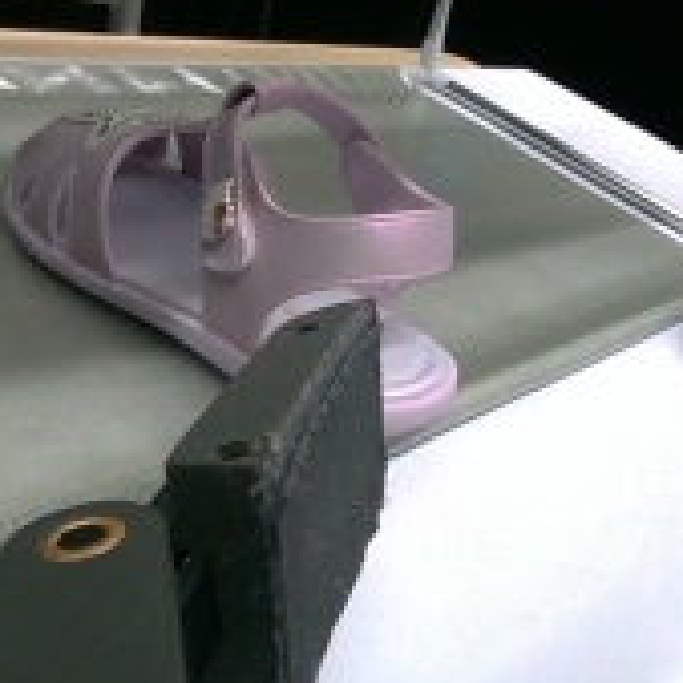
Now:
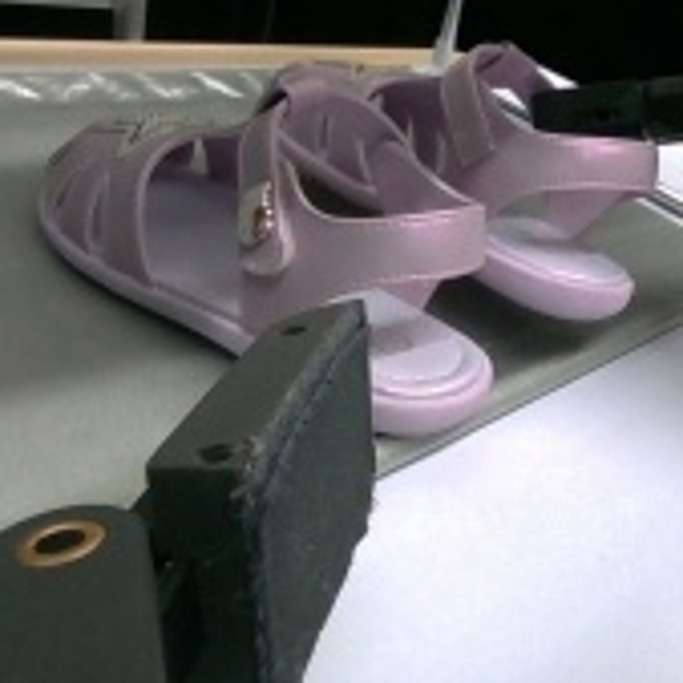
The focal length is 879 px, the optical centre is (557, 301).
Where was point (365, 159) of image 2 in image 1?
[335, 158]
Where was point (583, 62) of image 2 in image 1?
[579, 67]
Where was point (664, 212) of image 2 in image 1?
[648, 219]
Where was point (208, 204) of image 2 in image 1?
[177, 199]
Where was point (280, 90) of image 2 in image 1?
[249, 86]
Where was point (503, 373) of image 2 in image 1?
[469, 378]
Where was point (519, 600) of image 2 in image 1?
[473, 608]
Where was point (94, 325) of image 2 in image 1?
[55, 319]
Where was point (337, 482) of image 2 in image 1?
on the gripper
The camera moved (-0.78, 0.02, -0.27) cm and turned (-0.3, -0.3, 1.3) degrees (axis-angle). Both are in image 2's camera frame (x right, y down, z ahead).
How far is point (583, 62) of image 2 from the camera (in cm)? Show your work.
In image 1: (579, 67)
Lens distortion: small
Corrected for the turn = (579, 67) rotated by (0.3, 0.3, -1.3) degrees = (578, 62)
Parallax in x = 578 - 583 = -5 px, too small to triangulate
Estimated depth: about 144.8 cm
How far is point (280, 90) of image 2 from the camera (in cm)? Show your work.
In image 1: (249, 86)
Lens distortion: small
Corrected for the turn = (249, 86) rotated by (0.3, 0.3, -1.3) degrees = (249, 89)
Parallax in x = 249 - 280 = -31 px
Pixels from centre = 249 - 557 = -308 px
Depth = (focal length * move right - pixels from centre * move ahead) / parallax = (879 * (-0.78) - (-308) * (-0.27)) / (-31) = (-685.62 - 83.16) / (-31) = -768.78 / (-31) = 24.8 cm
